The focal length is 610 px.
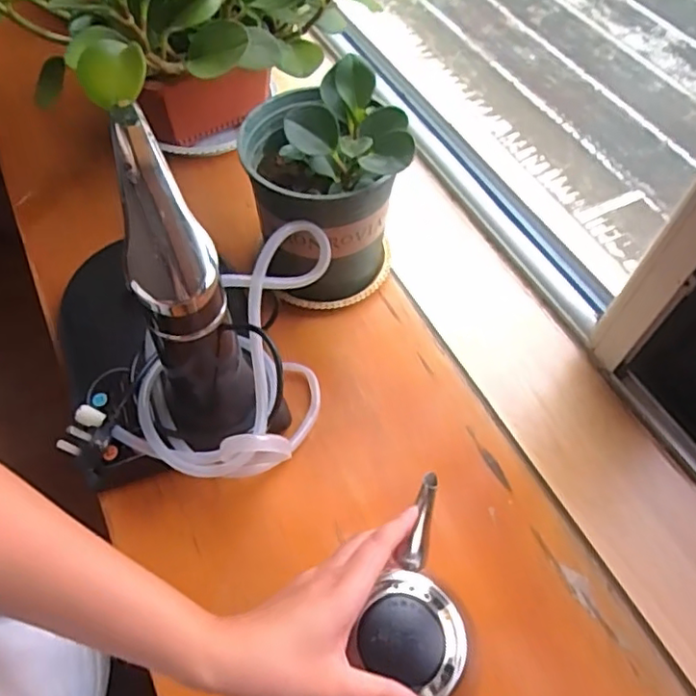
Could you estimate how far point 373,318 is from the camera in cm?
65.7

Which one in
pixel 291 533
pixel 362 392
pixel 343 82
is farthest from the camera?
pixel 362 392

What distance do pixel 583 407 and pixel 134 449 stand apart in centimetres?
43.1

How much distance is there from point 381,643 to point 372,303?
14.71 inches

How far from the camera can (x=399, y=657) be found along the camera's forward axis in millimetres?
367

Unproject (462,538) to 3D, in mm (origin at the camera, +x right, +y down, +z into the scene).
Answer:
(99, 166, 535)

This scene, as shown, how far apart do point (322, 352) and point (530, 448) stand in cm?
22.3

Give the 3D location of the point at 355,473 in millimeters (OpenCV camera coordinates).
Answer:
(6, 115, 559)

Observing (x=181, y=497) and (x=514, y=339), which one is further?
(x=514, y=339)

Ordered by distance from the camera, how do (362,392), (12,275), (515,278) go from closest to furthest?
(362,392) → (515,278) → (12,275)

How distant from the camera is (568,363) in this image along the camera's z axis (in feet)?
2.110

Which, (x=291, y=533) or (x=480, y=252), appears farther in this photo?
(x=480, y=252)

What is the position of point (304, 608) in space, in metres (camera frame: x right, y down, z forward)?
(-0.025, 0.149, 0.345)

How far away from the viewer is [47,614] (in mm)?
330

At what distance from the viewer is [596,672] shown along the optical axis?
19.39 inches

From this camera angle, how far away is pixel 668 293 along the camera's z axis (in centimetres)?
53.0

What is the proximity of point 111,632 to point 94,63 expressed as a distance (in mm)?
450

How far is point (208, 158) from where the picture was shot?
789 mm

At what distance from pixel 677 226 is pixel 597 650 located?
34.2 cm

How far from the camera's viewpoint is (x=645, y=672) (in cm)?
49.5

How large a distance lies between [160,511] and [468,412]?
0.308m

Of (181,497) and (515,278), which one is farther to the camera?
(515,278)

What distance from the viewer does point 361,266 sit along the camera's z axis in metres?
0.647
